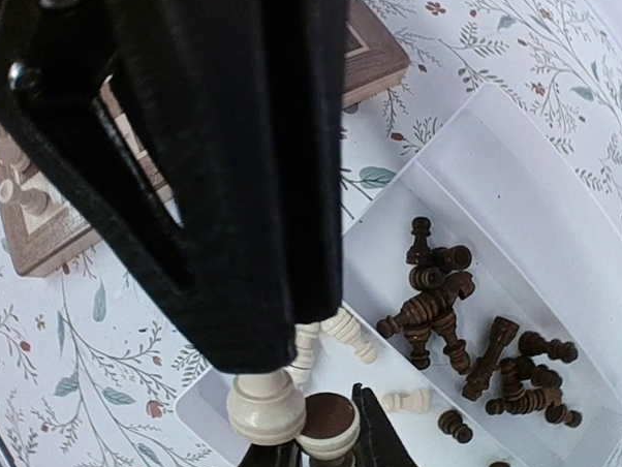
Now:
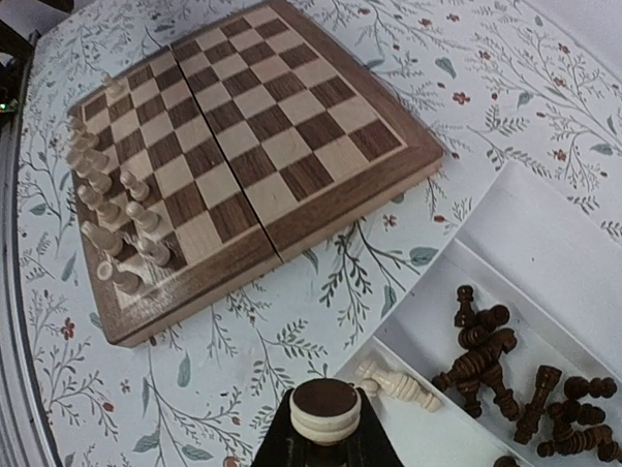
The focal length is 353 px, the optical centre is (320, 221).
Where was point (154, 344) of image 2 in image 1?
[67, 272]
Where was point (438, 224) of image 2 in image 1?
[396, 143]
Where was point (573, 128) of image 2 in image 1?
[556, 64]
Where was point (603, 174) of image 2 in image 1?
[582, 118]
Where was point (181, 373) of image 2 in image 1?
[96, 306]
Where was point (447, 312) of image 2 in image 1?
[399, 245]
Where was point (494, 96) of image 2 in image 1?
[473, 13]
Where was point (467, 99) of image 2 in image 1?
[442, 11]
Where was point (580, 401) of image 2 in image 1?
[534, 360]
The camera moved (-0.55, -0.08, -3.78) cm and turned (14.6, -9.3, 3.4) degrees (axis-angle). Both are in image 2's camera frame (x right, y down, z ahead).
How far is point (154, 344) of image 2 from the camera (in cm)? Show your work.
Match in image 1: (67, 272)
Lens distortion: too large to triangulate
Depth ~ 23.4 cm
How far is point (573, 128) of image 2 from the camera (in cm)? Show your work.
Match in image 1: (556, 64)
Lens distortion: too large to triangulate
Depth ~ 27.6 cm
